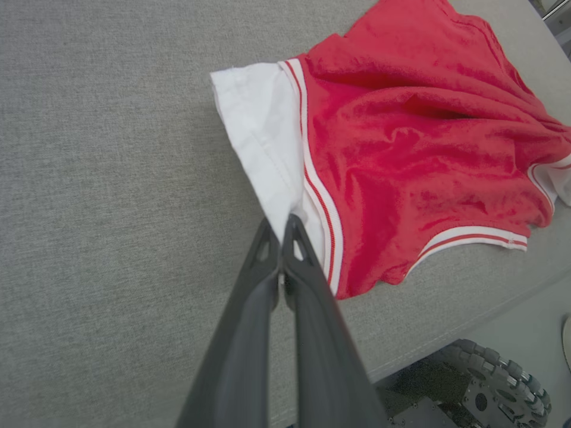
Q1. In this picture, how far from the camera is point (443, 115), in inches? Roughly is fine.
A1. 10 in.

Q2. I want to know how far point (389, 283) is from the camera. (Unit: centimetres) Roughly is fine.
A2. 21 cm.

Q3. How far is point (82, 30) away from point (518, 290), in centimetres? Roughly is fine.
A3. 42 cm.

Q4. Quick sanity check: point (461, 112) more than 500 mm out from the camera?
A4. No.

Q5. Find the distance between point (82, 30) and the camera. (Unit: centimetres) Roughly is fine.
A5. 18 cm.

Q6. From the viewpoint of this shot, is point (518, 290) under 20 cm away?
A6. No.

